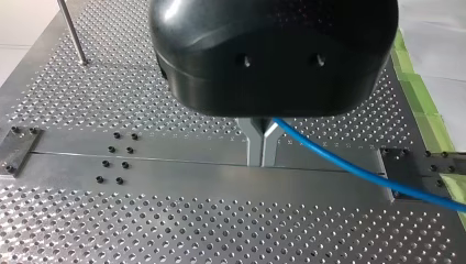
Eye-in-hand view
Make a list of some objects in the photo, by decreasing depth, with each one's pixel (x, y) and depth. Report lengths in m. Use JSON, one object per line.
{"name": "metal rod", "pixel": [78, 47], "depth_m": 0.668}
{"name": "green tape", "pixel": [435, 138], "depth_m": 0.592}

